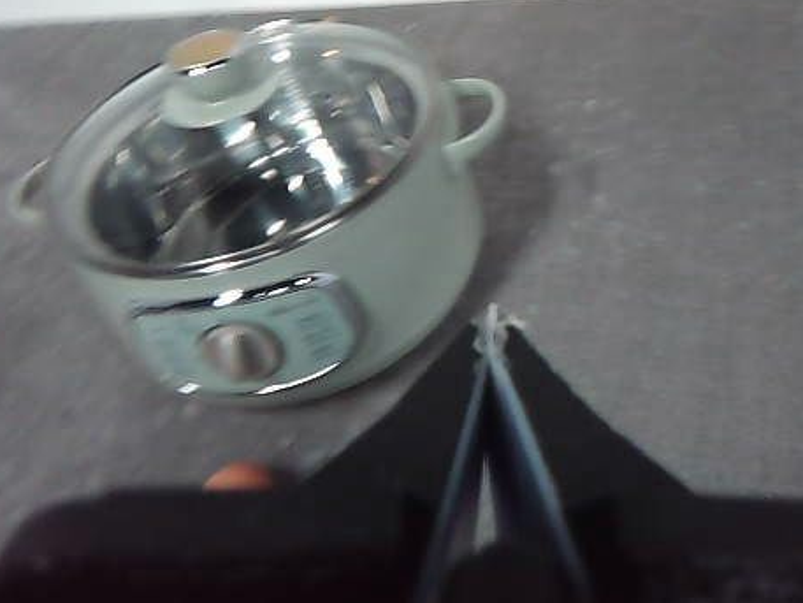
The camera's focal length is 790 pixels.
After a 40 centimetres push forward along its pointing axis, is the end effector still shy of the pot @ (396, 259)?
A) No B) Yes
A) No
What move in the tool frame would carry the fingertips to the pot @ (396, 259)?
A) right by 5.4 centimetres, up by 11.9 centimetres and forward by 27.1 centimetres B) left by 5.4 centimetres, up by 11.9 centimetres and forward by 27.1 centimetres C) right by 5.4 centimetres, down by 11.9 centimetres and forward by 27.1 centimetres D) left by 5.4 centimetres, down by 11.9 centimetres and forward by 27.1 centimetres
D) left by 5.4 centimetres, down by 11.9 centimetres and forward by 27.1 centimetres
